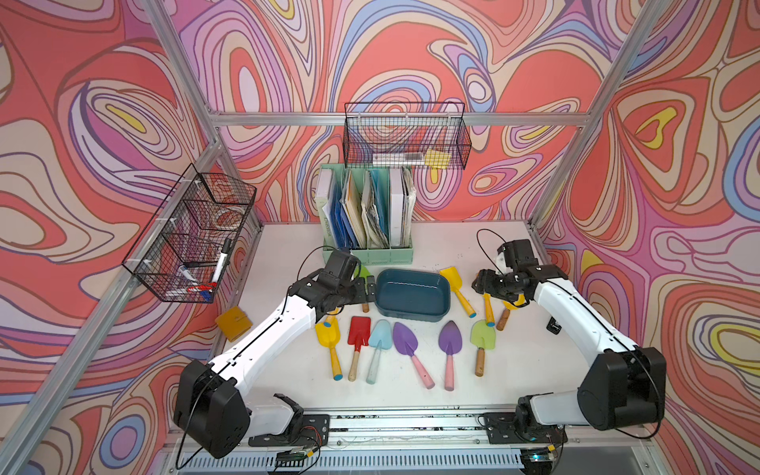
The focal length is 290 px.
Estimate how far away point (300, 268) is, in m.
0.722
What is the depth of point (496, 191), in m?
1.158
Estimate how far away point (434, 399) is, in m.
0.803
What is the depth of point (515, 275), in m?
0.624
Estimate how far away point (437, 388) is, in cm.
81.8
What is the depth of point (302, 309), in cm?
52.7
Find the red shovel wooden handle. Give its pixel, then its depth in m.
(358, 327), 0.928 m
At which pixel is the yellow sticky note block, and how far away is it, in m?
(234, 322), 0.940 m
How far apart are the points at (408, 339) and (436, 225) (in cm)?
55.6
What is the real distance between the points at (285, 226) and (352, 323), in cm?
56.3
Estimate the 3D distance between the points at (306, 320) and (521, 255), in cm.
49.3
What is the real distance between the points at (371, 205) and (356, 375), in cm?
52.5
